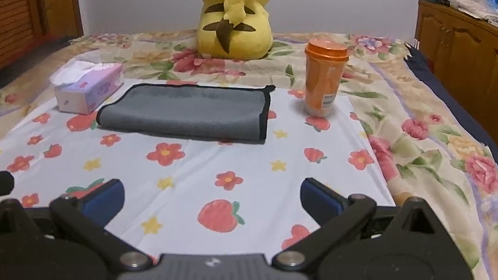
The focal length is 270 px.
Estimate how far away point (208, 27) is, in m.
0.765
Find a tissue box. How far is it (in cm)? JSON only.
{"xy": [81, 97], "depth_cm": 48.3}
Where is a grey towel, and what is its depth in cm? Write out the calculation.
Position in the image: (193, 111)
Endpoints: (98, 111), (268, 113)
Span in pixels = sqrt((268 - 98)**2 + (113 - 111)**2) = 170 px
Physical span ~ 29.9 cm
Depth = focal length * physical span / span in pixels = 270 * 29.9 / 170 = 47.5 cm
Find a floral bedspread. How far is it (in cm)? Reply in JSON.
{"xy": [428, 157], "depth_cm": 37.2}
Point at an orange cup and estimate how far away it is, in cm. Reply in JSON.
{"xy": [327, 56], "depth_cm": 41.1}
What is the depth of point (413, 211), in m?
0.070
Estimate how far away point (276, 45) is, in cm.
91.1
